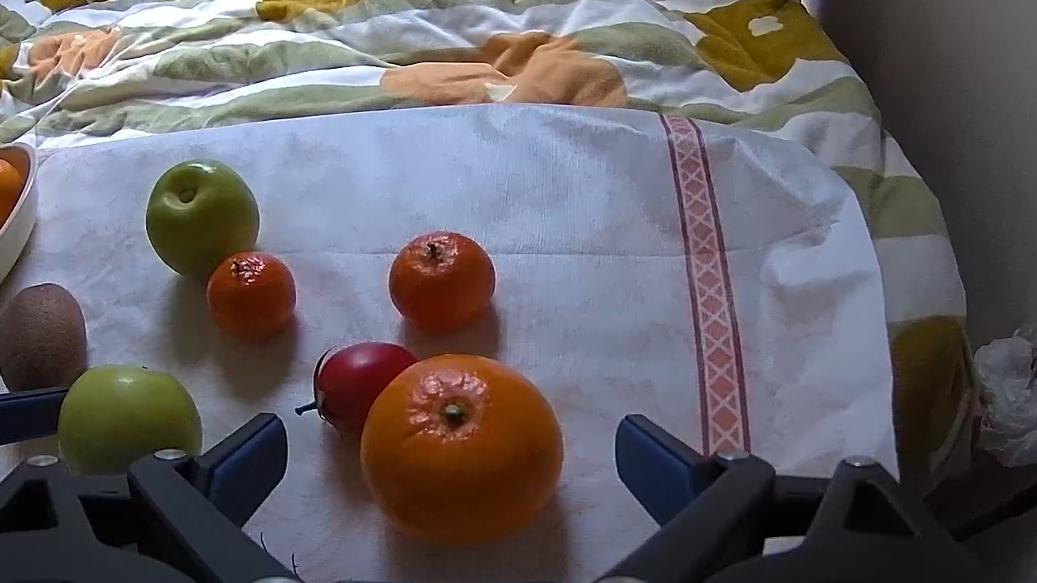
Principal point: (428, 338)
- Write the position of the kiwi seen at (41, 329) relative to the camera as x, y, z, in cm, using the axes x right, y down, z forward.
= (-18.2, 2.2, 22.0)
